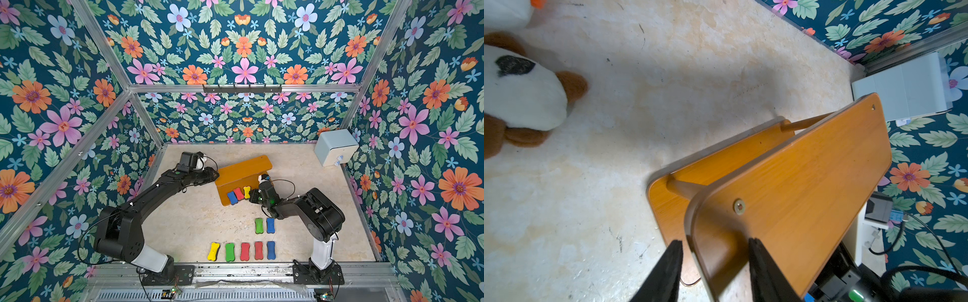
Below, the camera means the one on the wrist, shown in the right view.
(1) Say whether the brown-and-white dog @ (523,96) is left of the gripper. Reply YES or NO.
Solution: YES
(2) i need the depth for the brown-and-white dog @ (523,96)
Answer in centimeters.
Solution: approx. 13.5cm
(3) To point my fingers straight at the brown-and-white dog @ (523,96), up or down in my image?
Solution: up
